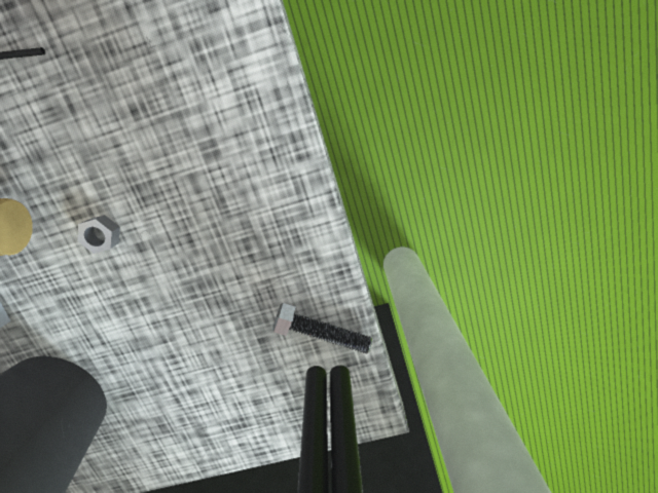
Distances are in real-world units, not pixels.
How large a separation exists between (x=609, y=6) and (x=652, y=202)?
0.45 m

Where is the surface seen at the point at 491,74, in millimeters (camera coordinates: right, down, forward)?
(346, -365, 831)

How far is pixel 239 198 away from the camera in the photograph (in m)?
0.19

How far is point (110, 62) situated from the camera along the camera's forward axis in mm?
174

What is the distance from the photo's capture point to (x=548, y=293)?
1.00m

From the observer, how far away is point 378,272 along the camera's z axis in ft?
3.25

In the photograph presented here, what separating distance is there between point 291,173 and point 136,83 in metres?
0.08

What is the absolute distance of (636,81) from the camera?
834 millimetres

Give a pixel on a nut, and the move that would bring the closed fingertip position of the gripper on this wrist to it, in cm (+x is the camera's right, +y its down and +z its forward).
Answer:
(93, 239), offset (-11.9, -5.7, 5.2)

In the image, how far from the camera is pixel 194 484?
0.66 m

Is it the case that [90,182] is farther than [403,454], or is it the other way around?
[403,454]

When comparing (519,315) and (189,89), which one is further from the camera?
(519,315)

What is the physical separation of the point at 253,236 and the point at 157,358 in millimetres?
96

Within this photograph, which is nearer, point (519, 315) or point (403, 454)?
point (403, 454)

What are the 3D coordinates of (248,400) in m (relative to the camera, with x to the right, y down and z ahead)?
(-0.049, 0.093, 0.236)

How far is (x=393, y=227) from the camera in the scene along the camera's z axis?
949 mm

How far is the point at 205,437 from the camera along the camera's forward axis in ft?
0.81

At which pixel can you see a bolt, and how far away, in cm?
(319, 330), 20.6 cm

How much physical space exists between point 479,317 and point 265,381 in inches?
36.05
